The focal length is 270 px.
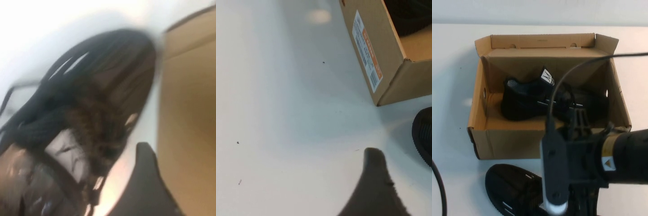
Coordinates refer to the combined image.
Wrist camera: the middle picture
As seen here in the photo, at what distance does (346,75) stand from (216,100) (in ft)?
0.606

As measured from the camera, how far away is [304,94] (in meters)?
0.391

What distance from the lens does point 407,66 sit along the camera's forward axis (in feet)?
0.903

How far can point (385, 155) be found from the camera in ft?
1.197

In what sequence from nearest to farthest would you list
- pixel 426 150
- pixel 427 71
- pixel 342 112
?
1. pixel 427 71
2. pixel 426 150
3. pixel 342 112

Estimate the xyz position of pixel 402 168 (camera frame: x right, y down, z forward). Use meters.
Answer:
(0.105, 0.080, 0.360)

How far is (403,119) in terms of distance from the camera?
38.6 cm

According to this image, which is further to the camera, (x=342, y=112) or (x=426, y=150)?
(x=342, y=112)

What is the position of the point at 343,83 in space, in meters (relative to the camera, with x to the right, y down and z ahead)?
(0.029, -0.036, 0.402)

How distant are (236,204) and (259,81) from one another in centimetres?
16.7

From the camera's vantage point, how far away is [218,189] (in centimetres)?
33.5

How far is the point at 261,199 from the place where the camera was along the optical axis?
33.3 centimetres

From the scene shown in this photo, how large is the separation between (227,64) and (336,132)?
0.183 meters

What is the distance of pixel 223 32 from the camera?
420mm

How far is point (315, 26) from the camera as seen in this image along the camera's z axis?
0.437 meters

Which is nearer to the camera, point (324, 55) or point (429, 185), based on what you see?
point (429, 185)

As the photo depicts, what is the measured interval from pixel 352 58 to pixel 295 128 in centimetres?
14.0
